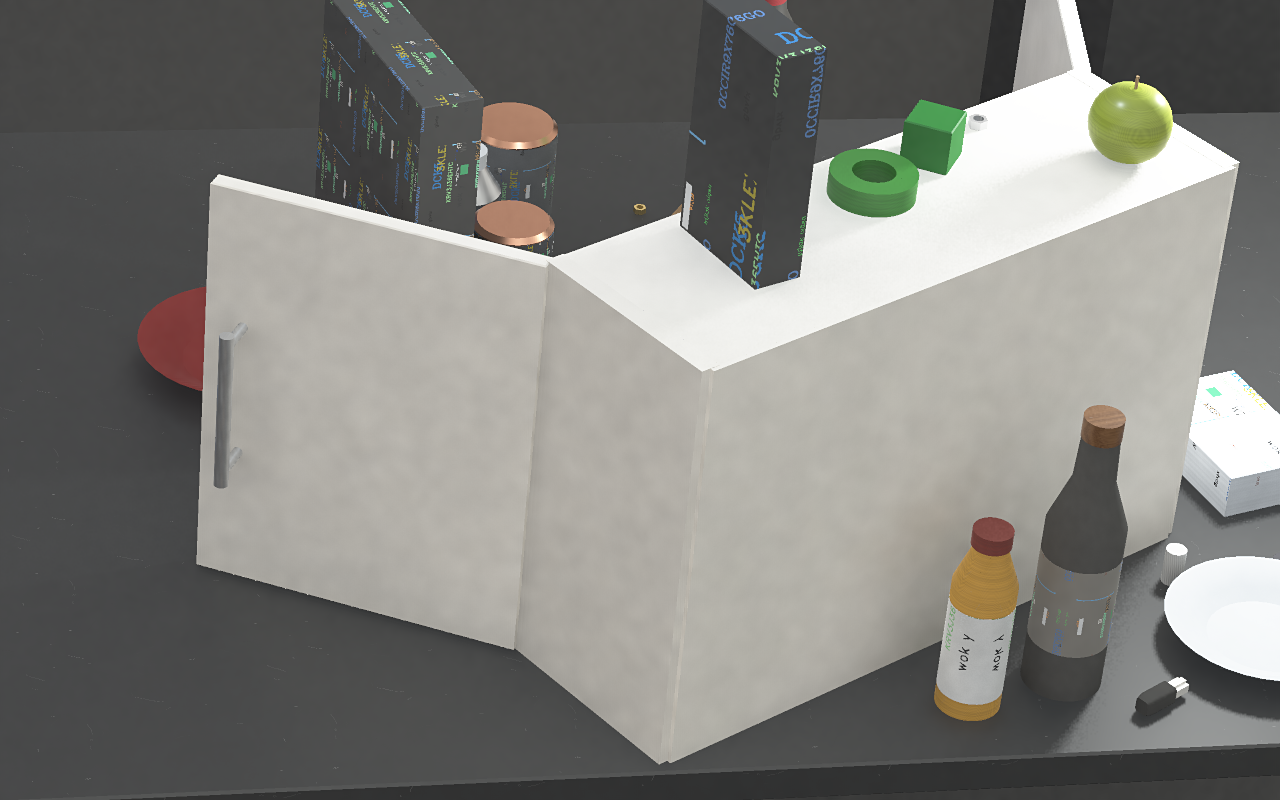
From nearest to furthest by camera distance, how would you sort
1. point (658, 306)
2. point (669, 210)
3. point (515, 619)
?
point (658, 306)
point (515, 619)
point (669, 210)

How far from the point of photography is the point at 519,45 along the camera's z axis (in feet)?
17.47

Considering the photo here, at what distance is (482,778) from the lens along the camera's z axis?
3129 millimetres

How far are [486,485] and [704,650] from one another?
202 millimetres

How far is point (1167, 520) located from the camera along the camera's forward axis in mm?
3438

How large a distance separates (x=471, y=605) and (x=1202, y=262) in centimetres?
59.7

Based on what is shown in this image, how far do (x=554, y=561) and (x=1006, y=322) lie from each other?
0.36 metres

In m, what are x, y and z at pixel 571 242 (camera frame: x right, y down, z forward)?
(-0.057, -0.132, 3.741)

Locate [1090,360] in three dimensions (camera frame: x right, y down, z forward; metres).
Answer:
(0.330, -0.029, 3.264)

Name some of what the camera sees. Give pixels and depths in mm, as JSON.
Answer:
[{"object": "plug", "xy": [1160, 696], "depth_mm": 3253}, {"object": "bottle", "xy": [1079, 569], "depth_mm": 3197}]

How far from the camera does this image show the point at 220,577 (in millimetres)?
3302

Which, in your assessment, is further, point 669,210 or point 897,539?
point 669,210

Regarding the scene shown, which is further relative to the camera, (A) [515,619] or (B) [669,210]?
(B) [669,210]

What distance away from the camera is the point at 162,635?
127.42 inches

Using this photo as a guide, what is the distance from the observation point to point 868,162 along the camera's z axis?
3195mm

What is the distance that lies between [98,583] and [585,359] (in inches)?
17.57

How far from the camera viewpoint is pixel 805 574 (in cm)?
315.9

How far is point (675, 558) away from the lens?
3.07m
